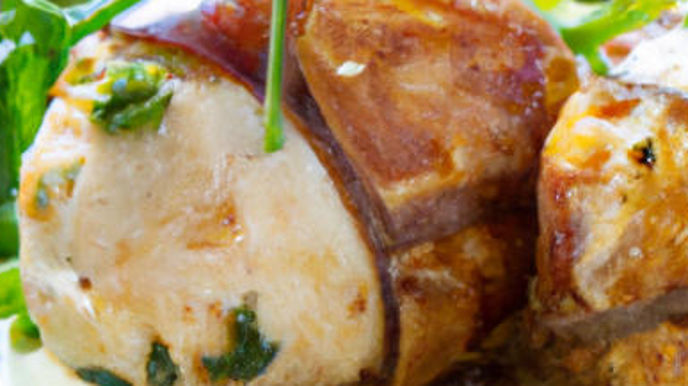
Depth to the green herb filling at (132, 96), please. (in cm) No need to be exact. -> ~19 centimetres
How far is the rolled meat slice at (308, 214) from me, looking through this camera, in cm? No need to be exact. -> ~19 centimetres
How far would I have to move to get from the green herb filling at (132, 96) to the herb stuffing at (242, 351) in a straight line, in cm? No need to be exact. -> ~3 centimetres
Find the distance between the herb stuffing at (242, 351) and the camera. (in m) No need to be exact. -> ~0.19 metres
